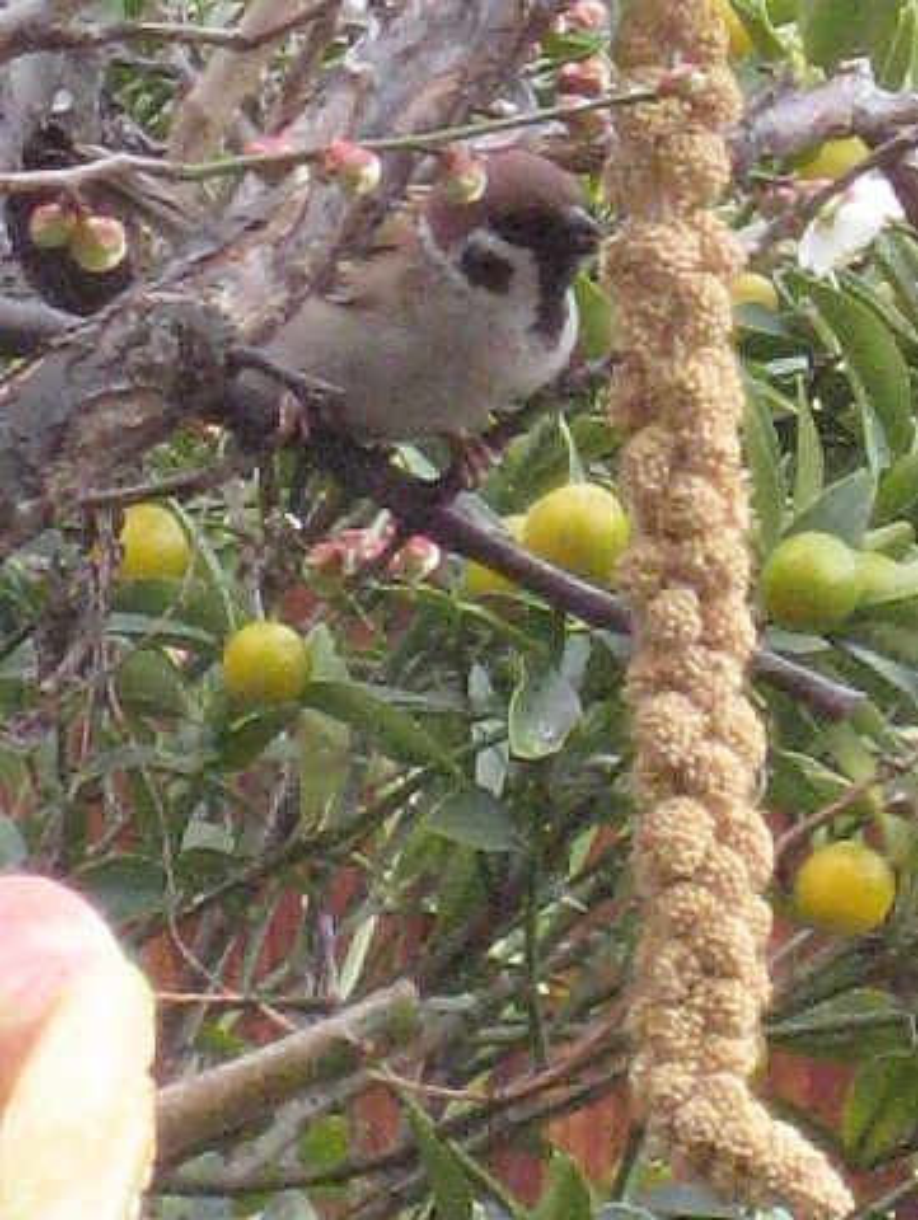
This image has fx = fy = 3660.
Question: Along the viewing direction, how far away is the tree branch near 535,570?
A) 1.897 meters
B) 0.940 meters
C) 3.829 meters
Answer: B)

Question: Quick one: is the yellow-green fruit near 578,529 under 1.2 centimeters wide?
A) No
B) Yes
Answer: A)

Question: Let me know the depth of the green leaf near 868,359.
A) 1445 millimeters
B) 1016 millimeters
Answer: B)

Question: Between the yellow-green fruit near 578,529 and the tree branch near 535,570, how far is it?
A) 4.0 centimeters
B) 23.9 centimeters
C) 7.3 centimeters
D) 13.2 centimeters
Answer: A)

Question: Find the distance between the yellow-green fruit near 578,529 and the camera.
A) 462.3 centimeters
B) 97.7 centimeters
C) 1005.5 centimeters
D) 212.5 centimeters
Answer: B)

